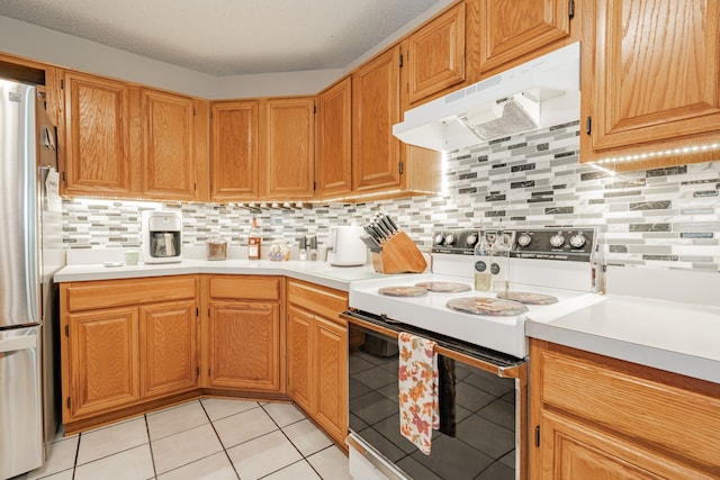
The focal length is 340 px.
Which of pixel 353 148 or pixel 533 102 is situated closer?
pixel 533 102

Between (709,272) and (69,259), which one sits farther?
(69,259)

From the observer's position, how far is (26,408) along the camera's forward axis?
1.59 metres

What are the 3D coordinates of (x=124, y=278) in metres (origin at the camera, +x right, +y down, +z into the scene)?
(-1.39, 0.23, 2.01)

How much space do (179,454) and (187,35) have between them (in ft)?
8.49

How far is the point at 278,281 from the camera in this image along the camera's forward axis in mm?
2189

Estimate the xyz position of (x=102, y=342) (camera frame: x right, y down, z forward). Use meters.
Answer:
(-1.47, 0.59, 1.95)

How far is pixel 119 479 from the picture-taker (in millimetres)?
1538

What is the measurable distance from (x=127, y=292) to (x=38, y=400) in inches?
24.5

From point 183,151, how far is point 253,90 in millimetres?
848

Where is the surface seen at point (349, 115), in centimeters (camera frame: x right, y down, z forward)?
(-7, -81, 221)

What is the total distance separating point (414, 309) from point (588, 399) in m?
0.54

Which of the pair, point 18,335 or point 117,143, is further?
point 117,143

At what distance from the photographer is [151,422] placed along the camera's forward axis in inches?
79.4

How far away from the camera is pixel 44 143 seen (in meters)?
1.75

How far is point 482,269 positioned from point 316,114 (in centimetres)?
168

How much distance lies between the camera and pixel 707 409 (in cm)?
66

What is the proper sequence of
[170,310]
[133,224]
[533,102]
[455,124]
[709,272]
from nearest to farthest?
[709,272]
[533,102]
[455,124]
[170,310]
[133,224]

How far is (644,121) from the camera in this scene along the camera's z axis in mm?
1001

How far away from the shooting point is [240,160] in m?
2.64

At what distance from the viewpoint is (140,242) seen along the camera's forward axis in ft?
8.51

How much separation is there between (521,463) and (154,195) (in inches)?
102

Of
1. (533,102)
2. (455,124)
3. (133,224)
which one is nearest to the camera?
(533,102)
